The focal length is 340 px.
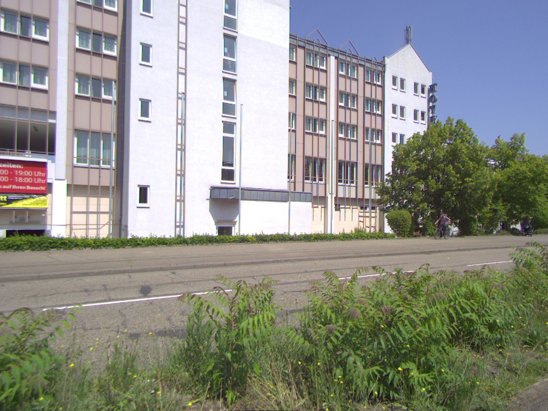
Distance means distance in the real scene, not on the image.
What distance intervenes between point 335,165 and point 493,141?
14212mm

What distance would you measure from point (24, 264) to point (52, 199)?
13.5 metres

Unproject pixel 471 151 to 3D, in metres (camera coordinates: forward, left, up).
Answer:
(24.35, -14.05, 3.68)

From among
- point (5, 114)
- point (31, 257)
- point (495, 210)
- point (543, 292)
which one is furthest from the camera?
point (495, 210)

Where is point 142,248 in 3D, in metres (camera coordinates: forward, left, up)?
(12.90, 5.06, -1.60)

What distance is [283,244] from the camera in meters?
16.0

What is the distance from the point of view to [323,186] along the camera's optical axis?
3126cm

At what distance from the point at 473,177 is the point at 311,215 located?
13.0 meters

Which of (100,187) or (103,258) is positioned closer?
(103,258)

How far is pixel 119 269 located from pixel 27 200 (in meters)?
14.9

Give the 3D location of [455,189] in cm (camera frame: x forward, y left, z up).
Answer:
(2580, -1372, 114)

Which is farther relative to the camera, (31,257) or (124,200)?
(124,200)

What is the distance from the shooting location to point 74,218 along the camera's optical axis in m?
21.6

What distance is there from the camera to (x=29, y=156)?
19.7m

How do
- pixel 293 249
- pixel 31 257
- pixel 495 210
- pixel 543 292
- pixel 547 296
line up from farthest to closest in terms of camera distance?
pixel 495 210 → pixel 293 249 → pixel 31 257 → pixel 543 292 → pixel 547 296

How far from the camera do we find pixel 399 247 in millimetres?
16216

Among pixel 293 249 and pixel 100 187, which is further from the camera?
pixel 100 187

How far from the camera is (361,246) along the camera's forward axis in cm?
1599

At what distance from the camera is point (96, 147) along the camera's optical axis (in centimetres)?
2225

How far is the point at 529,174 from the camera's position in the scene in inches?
1121

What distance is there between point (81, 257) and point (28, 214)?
1329cm

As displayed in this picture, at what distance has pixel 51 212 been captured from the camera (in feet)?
67.4

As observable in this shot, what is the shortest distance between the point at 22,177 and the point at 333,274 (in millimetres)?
19772
